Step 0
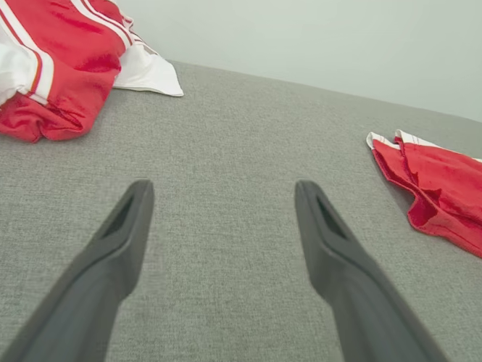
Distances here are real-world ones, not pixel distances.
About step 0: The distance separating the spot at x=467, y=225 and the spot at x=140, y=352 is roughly 0.283 m.
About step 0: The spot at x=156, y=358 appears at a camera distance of 0.179 m.
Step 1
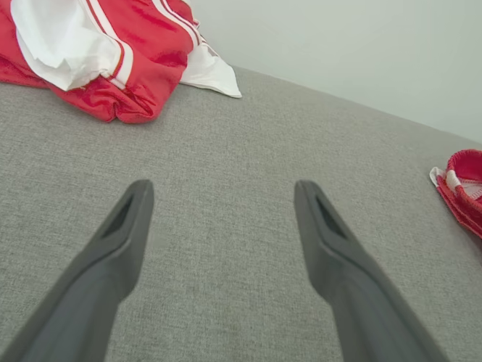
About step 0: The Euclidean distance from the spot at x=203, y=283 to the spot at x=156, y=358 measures 0.050 m.
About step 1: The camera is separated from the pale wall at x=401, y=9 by 0.593 m.
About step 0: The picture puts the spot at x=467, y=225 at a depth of 0.313 m.
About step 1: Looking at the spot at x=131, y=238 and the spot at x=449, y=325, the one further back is the spot at x=449, y=325.
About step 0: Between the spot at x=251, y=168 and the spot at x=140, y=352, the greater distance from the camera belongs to the spot at x=251, y=168.
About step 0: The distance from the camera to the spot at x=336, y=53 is 0.664 m.
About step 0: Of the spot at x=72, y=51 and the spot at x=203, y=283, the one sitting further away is the spot at x=72, y=51.
